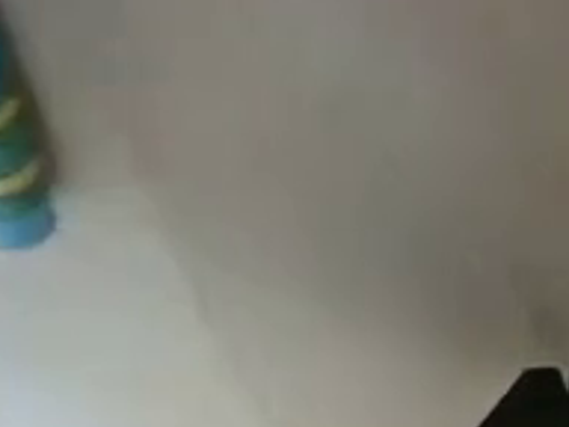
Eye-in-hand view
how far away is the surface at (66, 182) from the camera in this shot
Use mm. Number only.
104
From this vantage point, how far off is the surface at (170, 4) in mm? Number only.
86
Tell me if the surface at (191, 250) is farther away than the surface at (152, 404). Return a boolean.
false
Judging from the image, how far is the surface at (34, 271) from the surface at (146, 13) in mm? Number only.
40
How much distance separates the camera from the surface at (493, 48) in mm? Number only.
82
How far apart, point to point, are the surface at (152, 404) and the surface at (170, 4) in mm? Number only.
61
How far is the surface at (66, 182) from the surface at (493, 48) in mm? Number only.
47
